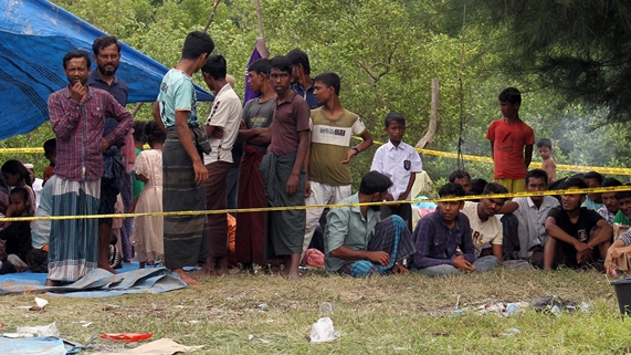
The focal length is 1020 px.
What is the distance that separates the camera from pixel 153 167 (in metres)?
9.28

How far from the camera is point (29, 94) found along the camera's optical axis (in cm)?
956

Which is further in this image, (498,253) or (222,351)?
(498,253)

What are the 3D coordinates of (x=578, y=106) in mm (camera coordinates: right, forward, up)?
(3069, 11763, 825)

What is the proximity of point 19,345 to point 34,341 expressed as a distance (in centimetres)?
11

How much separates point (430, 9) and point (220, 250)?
11.7 feet

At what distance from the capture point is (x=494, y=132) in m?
10.4

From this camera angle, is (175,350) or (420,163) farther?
(420,163)

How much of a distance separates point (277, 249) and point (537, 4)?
10.2ft

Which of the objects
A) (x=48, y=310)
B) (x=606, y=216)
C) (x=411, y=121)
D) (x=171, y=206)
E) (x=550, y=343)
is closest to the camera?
(x=550, y=343)

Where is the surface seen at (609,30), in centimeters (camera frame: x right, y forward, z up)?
(260, 889, 130)

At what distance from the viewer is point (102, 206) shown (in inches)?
317

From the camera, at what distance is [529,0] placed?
888cm

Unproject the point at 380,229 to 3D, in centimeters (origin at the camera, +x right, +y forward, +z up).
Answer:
(54, 849, -43)

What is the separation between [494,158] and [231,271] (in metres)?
3.25

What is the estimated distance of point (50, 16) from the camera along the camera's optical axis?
827 centimetres

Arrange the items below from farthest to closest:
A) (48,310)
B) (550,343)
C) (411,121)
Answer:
1. (411,121)
2. (48,310)
3. (550,343)

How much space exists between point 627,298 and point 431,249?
3.05 meters

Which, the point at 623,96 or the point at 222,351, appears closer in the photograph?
the point at 222,351

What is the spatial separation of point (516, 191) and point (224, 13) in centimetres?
1726

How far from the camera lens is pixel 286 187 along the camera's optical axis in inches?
328

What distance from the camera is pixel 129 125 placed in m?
7.76

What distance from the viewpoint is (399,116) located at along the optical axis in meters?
9.89
